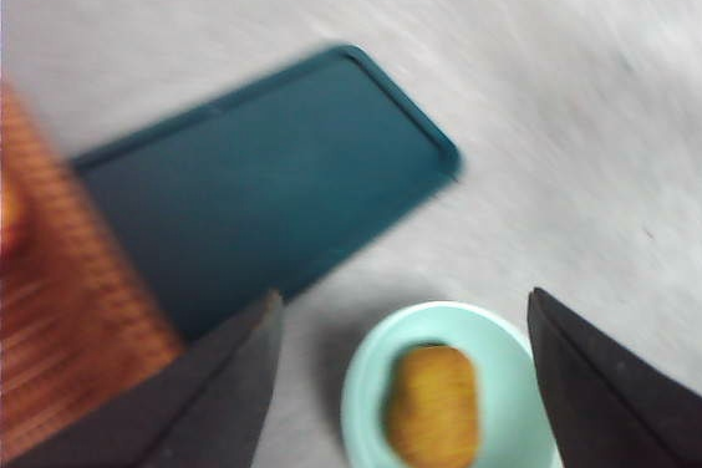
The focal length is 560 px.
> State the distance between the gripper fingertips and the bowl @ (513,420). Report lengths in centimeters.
25.8
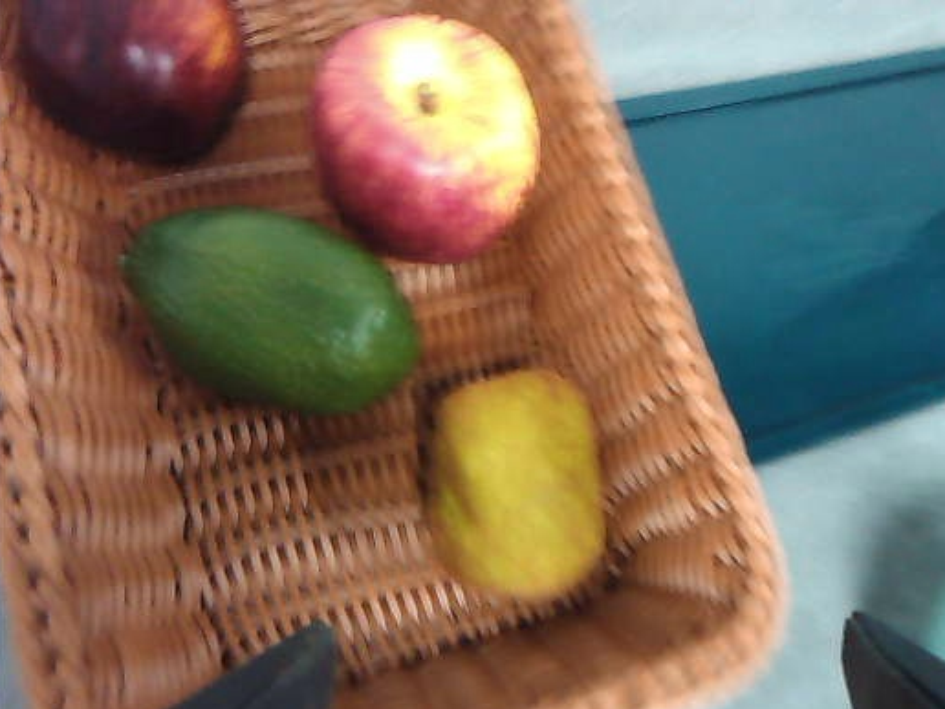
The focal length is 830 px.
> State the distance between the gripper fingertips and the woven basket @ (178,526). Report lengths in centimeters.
18.1
